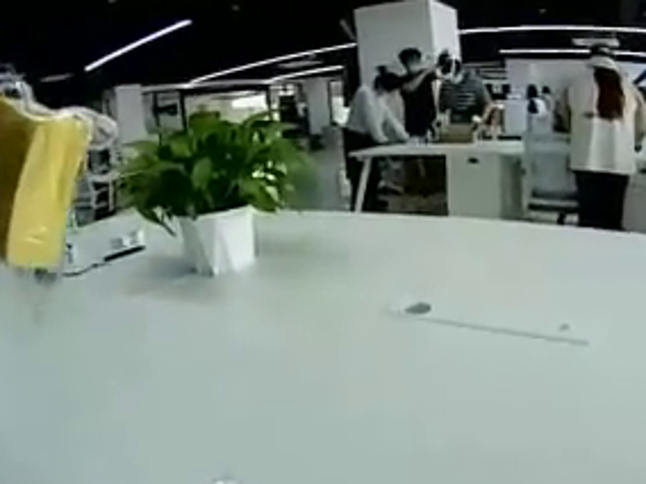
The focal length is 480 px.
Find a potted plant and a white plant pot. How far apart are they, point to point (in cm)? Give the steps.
Potted plant: at (205, 176), depth: about 77.9 cm
White plant pot: at (219, 248), depth: about 91.3 cm
Gap across the image: about 11.1 cm
Depth gap = 91.3 - 77.9 = 13.4 cm
Distance = sqrt(gap across the image^2 + depth gap^2) = sqrt(11.1^2 + 13.4^2) = 17.4 cm
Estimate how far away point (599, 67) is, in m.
2.129
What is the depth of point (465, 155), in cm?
305.9
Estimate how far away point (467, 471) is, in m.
0.373
